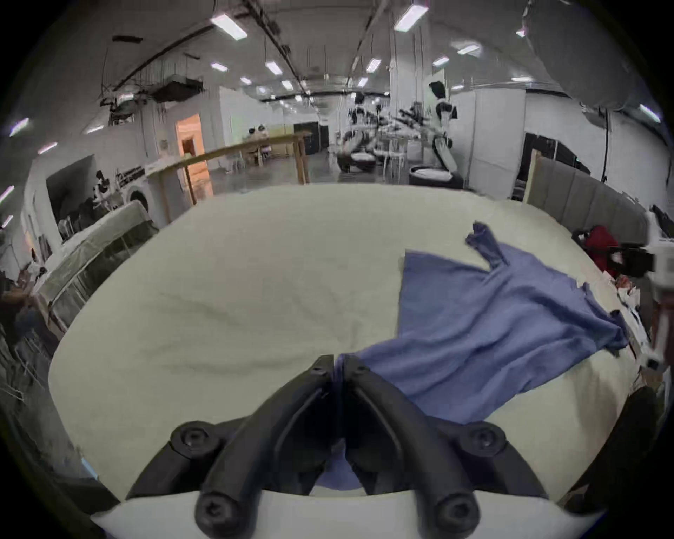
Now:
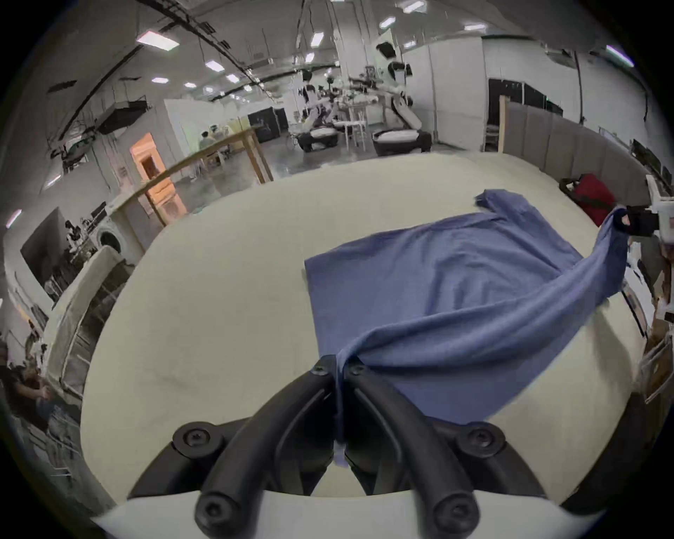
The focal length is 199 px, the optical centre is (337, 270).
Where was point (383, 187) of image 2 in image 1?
[423, 206]
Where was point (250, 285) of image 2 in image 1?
[306, 246]
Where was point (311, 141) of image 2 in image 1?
[350, 162]
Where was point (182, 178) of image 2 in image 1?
[218, 167]
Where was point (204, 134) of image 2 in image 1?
[251, 130]
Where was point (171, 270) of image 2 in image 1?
[216, 227]
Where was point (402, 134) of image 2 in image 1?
[437, 173]
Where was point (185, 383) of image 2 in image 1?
[221, 310]
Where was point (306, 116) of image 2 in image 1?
[350, 138]
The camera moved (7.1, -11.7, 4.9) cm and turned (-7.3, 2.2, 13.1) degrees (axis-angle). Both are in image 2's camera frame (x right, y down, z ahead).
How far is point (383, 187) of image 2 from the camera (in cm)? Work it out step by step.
Same point in image 1: (423, 206)
Lens distortion: too large to triangulate
Estimated depth ≈ 57.4 cm
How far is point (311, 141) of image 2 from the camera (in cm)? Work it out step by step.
Same point in image 1: (350, 162)
Lens distortion: too large to triangulate
Estimated depth ≈ 293.0 cm
